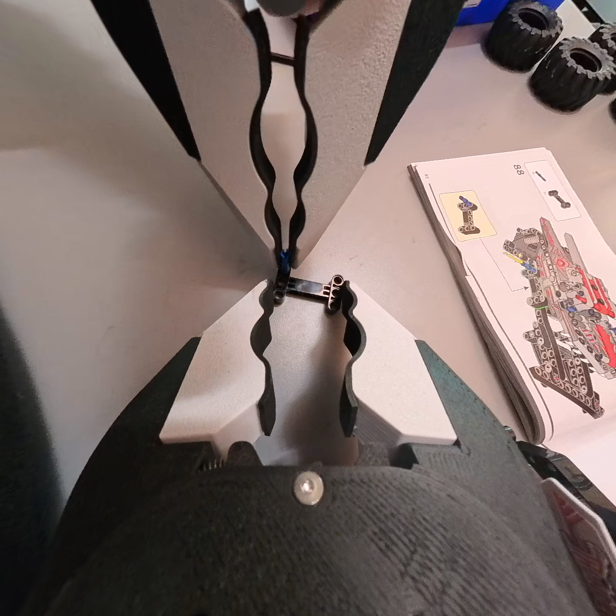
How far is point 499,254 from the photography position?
174mm

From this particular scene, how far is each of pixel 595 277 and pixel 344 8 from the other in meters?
0.226

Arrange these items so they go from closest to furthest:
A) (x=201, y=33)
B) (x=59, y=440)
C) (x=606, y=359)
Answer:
1. (x=201, y=33)
2. (x=59, y=440)
3. (x=606, y=359)

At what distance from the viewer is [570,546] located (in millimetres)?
69

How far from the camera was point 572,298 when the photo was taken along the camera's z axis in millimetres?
168

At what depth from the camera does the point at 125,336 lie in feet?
0.452

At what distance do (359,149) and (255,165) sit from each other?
37mm

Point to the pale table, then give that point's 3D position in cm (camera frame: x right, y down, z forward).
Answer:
(100, 200), at (-12.7, -6.6, 15.8)

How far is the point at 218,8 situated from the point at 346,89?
37mm

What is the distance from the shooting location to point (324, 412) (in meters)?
0.139

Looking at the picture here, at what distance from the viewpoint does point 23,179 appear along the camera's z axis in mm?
155

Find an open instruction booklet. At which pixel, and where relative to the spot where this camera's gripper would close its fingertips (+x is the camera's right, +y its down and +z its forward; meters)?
[500,266], offset (0.126, -0.013, 0.017)

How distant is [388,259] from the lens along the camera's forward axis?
0.170m

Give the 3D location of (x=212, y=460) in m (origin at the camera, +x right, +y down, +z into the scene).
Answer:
(-0.024, 0.038, 0.064)

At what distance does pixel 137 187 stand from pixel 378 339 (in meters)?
0.174

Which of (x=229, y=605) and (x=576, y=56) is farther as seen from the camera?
(x=576, y=56)

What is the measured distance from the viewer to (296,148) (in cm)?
18.7

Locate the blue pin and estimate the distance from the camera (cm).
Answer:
(285, 258), 13.5 cm

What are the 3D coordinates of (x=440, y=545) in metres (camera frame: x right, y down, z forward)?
(0.022, 0.039, 0.043)

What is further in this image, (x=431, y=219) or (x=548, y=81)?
(x=548, y=81)
